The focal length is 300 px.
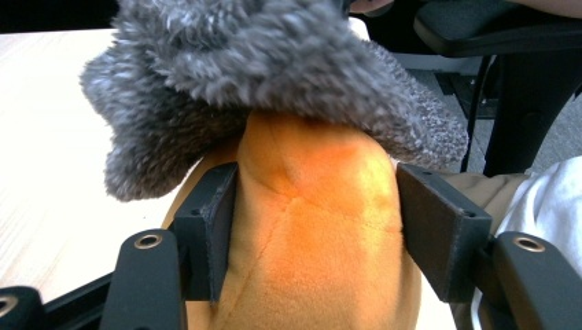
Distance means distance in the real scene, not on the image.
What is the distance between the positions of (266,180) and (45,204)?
0.247 m

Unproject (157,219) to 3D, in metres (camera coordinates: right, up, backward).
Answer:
(-0.101, -0.041, -0.223)

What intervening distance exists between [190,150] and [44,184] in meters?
0.227

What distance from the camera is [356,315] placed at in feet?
0.241

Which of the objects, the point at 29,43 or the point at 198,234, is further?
the point at 29,43

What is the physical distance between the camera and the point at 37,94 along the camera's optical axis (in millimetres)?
343

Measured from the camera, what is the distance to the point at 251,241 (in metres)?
0.080

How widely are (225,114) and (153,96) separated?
2.6 cm

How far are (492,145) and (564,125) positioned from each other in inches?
41.17

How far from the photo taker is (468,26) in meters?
0.276

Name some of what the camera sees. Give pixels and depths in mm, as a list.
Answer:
- orange plush toy [309,227]: 79 mm
- grey cloth [275,68]: 73 mm

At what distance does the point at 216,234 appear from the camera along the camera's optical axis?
0.072 meters

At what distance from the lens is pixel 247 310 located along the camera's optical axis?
0.237 ft

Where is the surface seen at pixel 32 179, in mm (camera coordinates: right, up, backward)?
(-225, -12, -257)

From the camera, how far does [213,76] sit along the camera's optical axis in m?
0.088

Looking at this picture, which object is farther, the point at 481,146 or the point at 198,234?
the point at 481,146

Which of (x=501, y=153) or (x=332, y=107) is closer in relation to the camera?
(x=332, y=107)

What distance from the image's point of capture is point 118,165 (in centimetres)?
11.0
